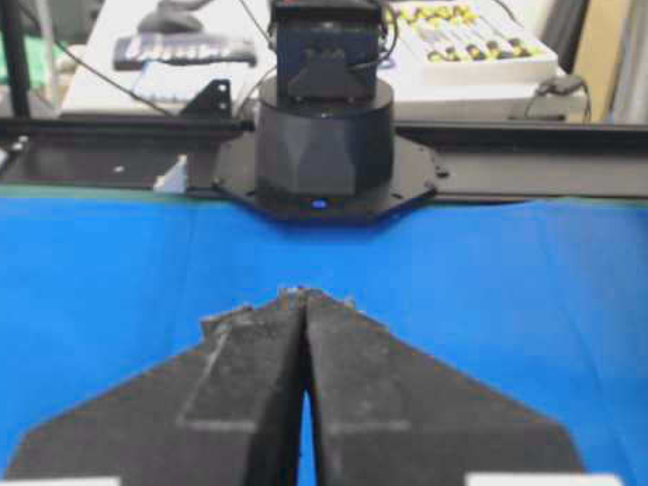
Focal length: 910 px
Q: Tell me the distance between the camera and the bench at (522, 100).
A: 1132 millimetres.
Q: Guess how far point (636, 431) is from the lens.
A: 557 millimetres.
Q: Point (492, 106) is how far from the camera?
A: 1130 millimetres.
